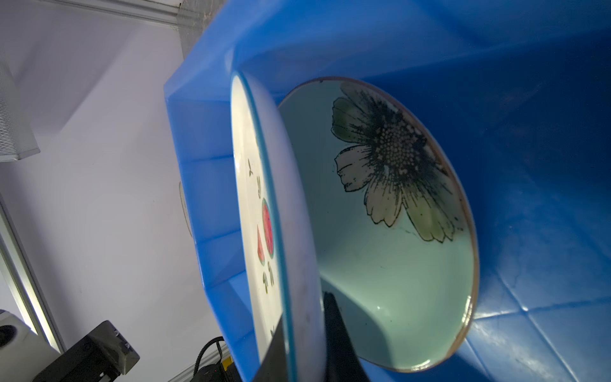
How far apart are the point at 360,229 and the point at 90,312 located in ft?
2.53

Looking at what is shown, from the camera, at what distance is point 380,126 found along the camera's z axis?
4.75 inches

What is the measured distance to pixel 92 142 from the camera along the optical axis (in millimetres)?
488

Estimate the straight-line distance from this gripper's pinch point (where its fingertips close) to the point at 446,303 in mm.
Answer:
73

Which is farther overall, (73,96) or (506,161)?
(73,96)

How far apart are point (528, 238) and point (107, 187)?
725mm

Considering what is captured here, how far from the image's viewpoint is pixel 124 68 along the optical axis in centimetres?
50.7

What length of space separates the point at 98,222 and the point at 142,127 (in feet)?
0.80

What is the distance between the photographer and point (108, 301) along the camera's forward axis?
0.57 metres

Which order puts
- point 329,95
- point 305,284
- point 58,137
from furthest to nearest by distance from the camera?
point 58,137, point 329,95, point 305,284

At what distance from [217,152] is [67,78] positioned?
0.47 meters

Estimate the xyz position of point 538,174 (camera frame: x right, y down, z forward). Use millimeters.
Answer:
(94, -4, 87)

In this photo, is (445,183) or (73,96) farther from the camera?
(73,96)

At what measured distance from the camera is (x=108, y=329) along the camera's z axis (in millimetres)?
263

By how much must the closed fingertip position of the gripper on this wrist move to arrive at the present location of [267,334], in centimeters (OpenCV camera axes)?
(-3.6, 7.7, 9.9)

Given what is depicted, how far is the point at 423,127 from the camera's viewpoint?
0.10 metres

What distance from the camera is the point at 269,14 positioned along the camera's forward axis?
0.225 feet

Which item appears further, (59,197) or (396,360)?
(59,197)

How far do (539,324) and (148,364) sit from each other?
952 mm

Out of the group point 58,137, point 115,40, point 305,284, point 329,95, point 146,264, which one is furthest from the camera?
point 146,264

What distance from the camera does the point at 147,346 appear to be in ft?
2.13

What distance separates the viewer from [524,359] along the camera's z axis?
105mm

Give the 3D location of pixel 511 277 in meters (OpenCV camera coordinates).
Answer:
(0.097, 0.042, 0.102)

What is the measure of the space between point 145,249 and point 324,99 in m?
0.68

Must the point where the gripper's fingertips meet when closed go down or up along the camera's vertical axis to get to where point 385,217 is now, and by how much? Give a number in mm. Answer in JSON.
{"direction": "up", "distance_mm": 30}

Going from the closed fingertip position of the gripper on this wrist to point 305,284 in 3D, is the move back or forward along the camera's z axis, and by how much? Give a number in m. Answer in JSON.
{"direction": "back", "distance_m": 0.031}

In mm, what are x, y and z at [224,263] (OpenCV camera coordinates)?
(-115, 101, 291)
